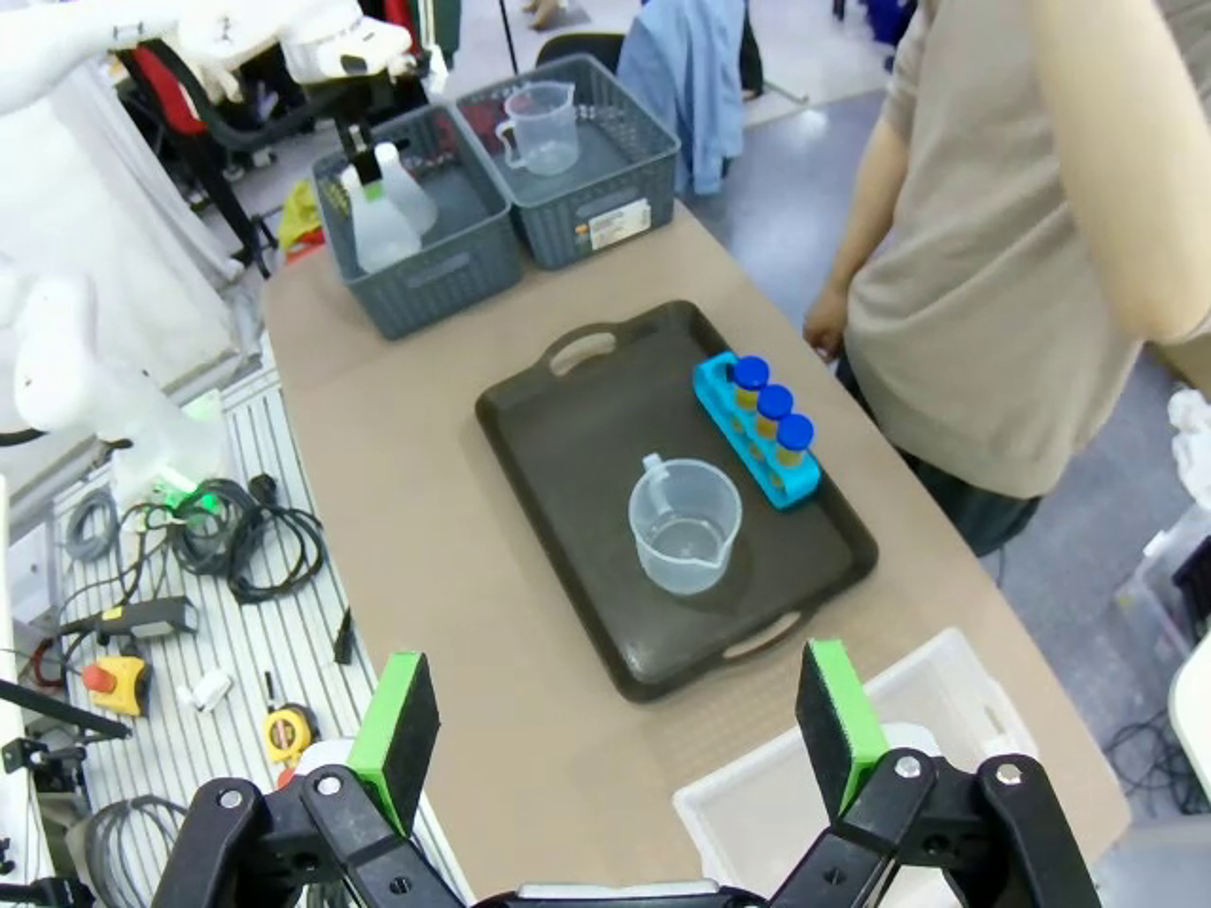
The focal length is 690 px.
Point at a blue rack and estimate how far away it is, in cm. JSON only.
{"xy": [784, 483], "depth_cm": 64.8}
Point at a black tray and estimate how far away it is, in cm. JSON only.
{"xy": [570, 434], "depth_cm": 75.7}
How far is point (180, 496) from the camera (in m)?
0.887
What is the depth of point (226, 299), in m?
2.181
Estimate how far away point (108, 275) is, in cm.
155.1
